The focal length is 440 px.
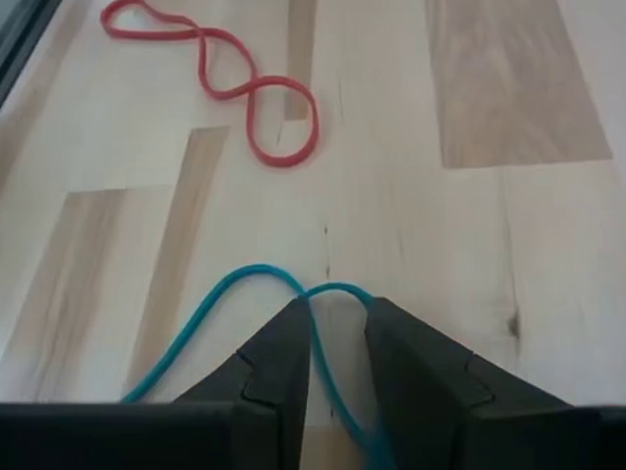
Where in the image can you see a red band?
(230, 77)

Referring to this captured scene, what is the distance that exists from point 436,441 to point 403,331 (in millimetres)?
22

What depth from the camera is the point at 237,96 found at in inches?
6.59

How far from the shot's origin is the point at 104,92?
0.604ft

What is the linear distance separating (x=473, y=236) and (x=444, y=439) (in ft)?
0.224

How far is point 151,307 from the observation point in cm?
12.7

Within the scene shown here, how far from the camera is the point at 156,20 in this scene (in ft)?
0.672

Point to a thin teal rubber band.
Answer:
[256, 270]

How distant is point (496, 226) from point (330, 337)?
5.5 cm

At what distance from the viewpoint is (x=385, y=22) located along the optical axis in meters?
0.174

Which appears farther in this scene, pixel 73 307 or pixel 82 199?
pixel 82 199

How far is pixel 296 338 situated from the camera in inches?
3.19

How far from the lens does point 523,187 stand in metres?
0.126

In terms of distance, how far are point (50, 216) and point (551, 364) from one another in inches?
6.36

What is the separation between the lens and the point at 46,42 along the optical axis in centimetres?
21.4

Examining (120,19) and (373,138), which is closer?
(373,138)

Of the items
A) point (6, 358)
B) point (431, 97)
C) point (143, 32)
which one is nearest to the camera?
point (6, 358)

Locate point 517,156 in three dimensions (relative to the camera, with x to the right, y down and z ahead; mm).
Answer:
(61, -23, 132)

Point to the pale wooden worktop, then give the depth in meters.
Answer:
(513,197), 0.125 meters

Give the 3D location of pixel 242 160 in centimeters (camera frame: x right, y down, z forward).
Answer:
(-2.4, -2.5, 15.0)
